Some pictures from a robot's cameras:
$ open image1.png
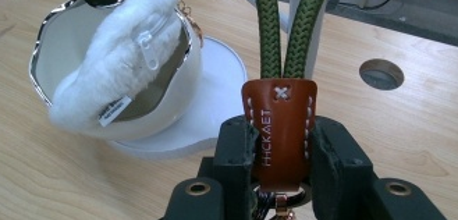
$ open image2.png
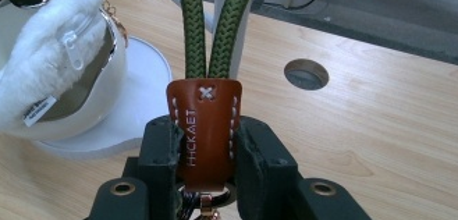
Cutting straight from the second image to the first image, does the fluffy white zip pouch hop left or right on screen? Right.
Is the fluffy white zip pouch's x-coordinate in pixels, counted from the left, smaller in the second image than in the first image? Yes.
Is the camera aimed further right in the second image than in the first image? Yes.
